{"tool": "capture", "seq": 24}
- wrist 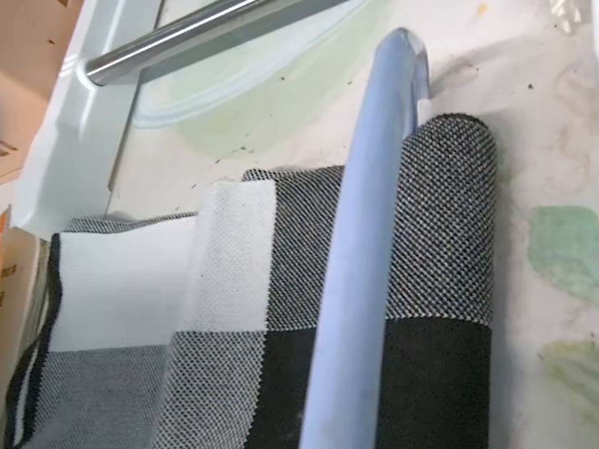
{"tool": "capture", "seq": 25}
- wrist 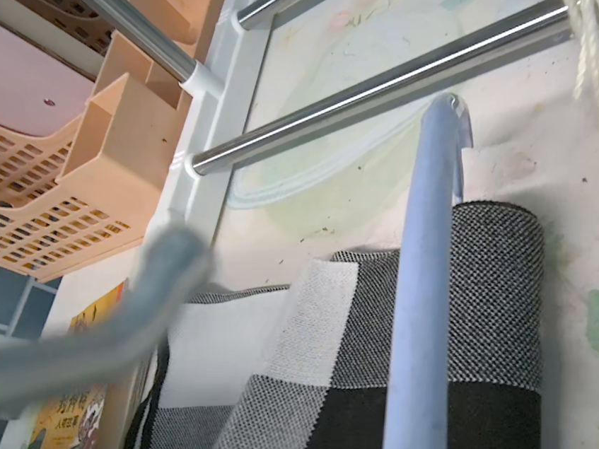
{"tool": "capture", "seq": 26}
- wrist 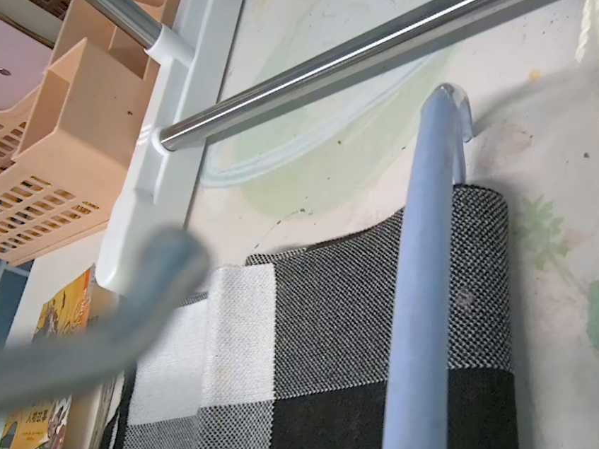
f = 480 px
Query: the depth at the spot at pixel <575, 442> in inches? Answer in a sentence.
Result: The camera is separated from the spot at pixel <575, 442> by 6.0 inches.
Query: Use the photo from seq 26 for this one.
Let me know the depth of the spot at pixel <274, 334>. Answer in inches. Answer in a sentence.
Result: The distance between the lens and the spot at pixel <274, 334> is 10.3 inches.
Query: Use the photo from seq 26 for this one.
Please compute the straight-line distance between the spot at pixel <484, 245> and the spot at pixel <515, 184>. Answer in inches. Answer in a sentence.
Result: The Euclidean distance from the spot at pixel <484, 245> to the spot at pixel <515, 184> measures 1.8 inches.
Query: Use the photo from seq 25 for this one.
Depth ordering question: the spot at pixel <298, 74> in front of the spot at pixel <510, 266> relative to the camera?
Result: Nope.
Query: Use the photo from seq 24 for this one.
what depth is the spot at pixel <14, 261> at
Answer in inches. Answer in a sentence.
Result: The spot at pixel <14, 261> lies at roughly 15.9 inches from the camera.
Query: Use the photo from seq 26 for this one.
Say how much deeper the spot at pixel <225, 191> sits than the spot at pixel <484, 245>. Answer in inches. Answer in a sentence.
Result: From the viewpoint, the spot at pixel <225, 191> is farther than the spot at pixel <484, 245> by approximately 8.1 inches.
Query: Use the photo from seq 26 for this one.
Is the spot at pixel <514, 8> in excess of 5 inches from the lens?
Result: Yep.
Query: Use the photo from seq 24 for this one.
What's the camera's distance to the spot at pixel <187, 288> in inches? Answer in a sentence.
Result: Looking through the camera, the spot at pixel <187, 288> is about 10.3 inches away.
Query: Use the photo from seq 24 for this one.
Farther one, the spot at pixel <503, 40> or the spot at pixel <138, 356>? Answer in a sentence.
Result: Of the spot at pixel <503, 40> and the spot at pixel <138, 356>, the one with the larger depth is the spot at pixel <138, 356>.
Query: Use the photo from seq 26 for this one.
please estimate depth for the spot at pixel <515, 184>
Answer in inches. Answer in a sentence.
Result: The distance between the lens and the spot at pixel <515, 184> is 8.6 inches.
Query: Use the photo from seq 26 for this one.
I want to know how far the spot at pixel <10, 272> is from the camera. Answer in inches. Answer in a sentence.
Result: The distance between the camera and the spot at pixel <10, 272> comes out to 26.6 inches.
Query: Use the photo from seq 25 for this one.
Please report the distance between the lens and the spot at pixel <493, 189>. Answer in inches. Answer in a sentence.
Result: Relative to the camera, the spot at pixel <493, 189> sits at a depth of 10.2 inches.
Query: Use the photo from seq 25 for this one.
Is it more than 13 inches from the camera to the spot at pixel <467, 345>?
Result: Nope.
